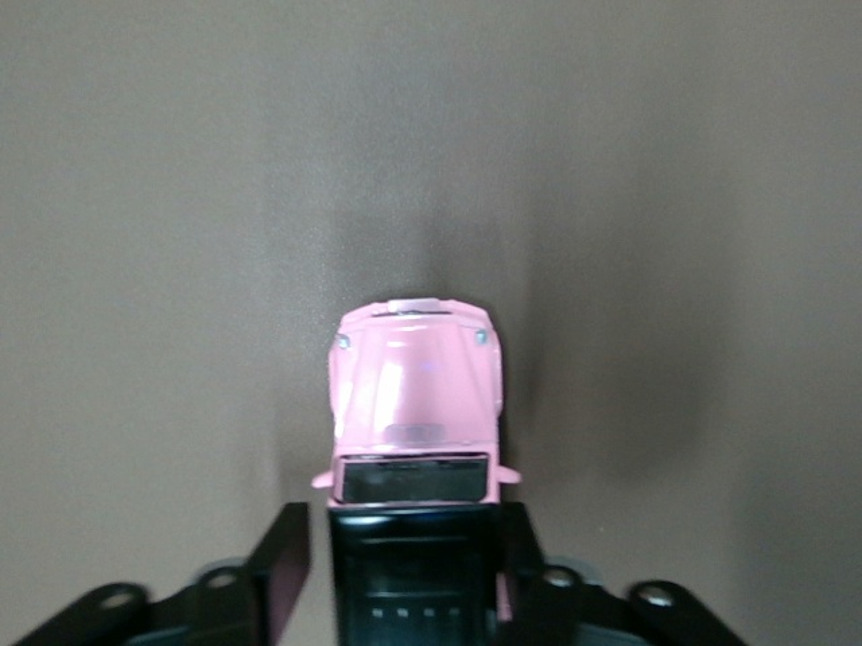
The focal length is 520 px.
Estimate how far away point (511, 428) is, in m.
0.16
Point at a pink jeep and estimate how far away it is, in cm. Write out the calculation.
Pixel: (414, 364)
Endpoints: (332, 404), (501, 399)
Apparent span = sqrt((501 - 332)^2 + (404 - 399)^2) = 169 px
Physical span: about 4.6 cm
Distance from the camera = focal length * physical span / apparent span = 520 * 4.6 / 169 = 14.2 cm
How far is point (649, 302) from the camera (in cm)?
15.9
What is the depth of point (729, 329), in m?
0.16
